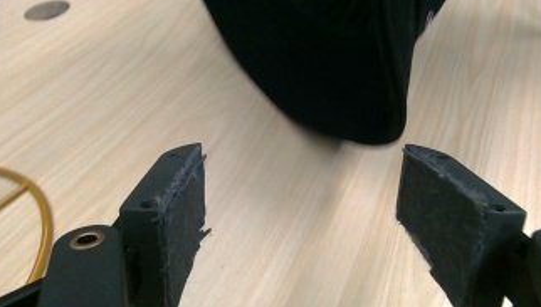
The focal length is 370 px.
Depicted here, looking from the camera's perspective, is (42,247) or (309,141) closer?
(42,247)

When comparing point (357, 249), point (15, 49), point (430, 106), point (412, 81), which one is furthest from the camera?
point (15, 49)

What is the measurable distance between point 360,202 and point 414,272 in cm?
5.1

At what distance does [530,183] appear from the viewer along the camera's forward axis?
0.231 meters

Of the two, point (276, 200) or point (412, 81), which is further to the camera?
point (412, 81)

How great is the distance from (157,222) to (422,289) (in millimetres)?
168

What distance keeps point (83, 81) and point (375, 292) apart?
0.290m

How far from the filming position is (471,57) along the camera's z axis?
1.055 feet

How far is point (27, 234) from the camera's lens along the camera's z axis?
22.1 centimetres

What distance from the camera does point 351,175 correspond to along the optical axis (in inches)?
9.48

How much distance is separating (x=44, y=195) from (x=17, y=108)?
0.108 metres

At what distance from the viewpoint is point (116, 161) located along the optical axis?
0.257m

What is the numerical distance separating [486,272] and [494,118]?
0.238 m

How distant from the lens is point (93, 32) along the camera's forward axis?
375mm

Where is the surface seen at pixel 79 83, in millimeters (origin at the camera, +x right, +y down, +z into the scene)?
(-168, -62, 319)

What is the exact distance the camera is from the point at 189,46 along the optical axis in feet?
1.149

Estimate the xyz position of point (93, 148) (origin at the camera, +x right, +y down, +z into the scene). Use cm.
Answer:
(-13.0, -0.4, 26.6)

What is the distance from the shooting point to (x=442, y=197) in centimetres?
8.5

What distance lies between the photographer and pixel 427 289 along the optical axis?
0.191m

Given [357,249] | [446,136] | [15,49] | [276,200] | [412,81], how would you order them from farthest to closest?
[15,49], [412,81], [446,136], [276,200], [357,249]

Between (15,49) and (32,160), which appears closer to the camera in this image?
(32,160)

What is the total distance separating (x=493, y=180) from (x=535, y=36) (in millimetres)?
199

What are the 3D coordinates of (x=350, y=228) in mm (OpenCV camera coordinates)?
(47, 44, 215)
